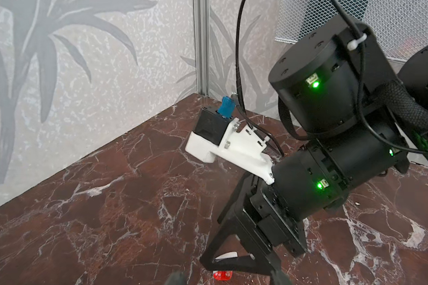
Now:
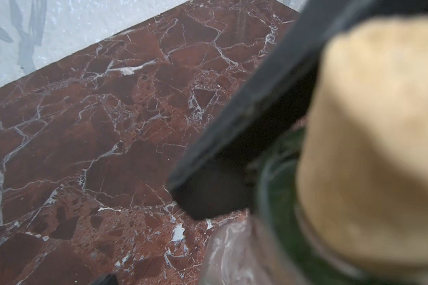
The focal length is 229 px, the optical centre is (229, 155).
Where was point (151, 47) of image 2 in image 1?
[119, 163]
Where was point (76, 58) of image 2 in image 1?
[40, 188]
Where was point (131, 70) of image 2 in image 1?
[99, 190]
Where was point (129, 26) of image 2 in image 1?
[97, 148]
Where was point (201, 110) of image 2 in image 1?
[171, 218]
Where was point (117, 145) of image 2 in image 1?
[81, 279]
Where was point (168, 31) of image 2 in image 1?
[136, 146]
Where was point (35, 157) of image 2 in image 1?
out of view
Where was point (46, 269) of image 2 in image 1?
out of view
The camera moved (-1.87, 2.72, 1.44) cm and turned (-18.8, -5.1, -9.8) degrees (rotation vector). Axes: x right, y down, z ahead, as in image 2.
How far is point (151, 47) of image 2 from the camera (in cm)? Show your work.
In image 1: (119, 163)
Lens distortion: small, but non-square pixels can throw off triangulation
Depth ~ 45.8 cm
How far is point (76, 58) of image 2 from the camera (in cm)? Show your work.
In image 1: (40, 188)
Lens distortion: small, but non-square pixels can throw off triangulation
Depth ~ 41.9 cm
